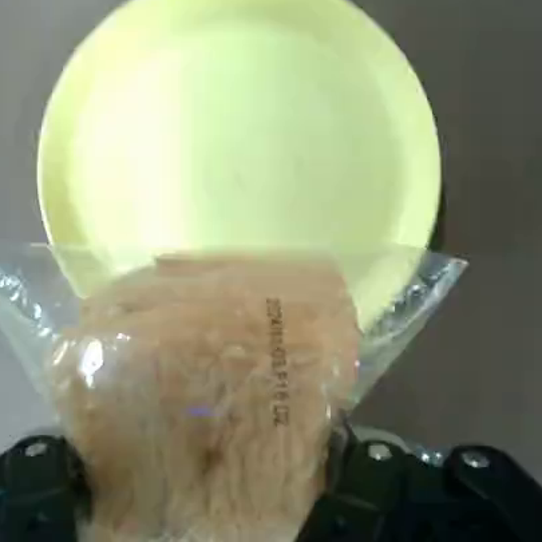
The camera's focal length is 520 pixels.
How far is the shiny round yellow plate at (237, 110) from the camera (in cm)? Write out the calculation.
Physical size ≈ 17.7 cm
Opposite edges: (47, 110), (430, 110)
Size in pixels = 430 - 47 = 383 px
Depth = focal length · physical size / size in pixels = 520 · 17.7 / 383 = 24.0 cm
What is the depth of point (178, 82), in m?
0.252
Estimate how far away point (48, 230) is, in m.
0.243
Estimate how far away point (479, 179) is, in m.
0.255
